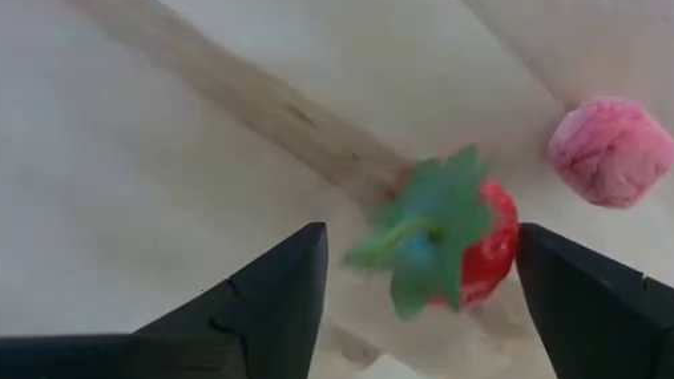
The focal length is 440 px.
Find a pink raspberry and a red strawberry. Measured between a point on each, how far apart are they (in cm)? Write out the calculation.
Pink raspberry: at (613, 150), depth: about 9.7 cm
Red strawberry: at (468, 242), depth: about 9.9 cm
Difference in the image plane: about 3.9 cm
Depth difference = 9.9 - 9.7 = 0.2 cm
Straight-line distance = sqrt(difference in the image plane^2 + depth difference^2) = sqrt(3.9^2 + 0.2^2) = 3.9 cm
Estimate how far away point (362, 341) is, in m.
0.134
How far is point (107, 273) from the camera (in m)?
0.116
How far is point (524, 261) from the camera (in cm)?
10.2
